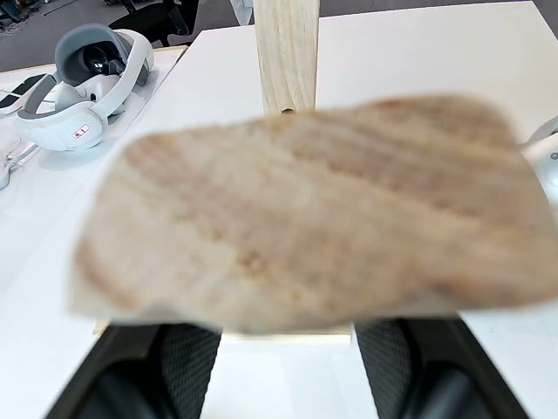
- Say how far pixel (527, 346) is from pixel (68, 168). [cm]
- approx. 54.1 cm
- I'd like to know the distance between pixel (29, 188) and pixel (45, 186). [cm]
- approx. 2.5 cm
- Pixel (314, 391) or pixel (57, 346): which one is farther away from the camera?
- pixel (57, 346)
